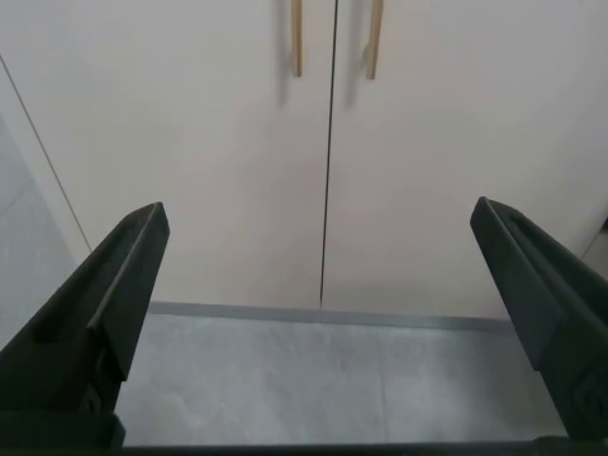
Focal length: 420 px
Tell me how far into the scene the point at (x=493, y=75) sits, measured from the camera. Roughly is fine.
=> 47 centimeters
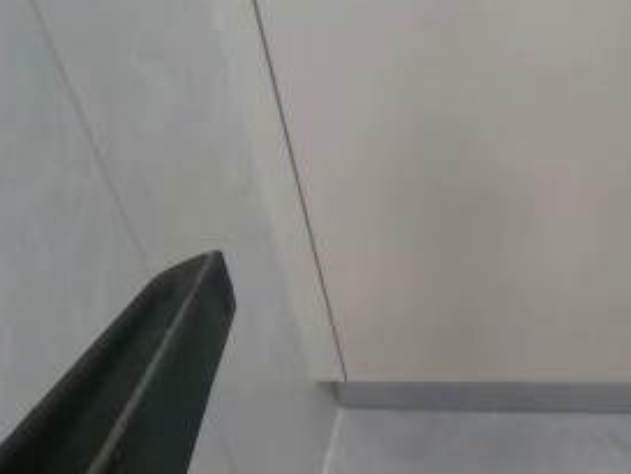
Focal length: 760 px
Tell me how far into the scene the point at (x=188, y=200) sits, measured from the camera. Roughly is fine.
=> 59 centimeters
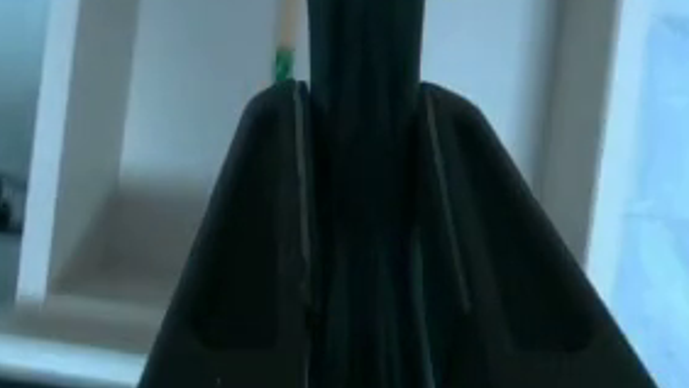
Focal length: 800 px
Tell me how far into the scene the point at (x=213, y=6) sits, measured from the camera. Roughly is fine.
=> 62 centimeters
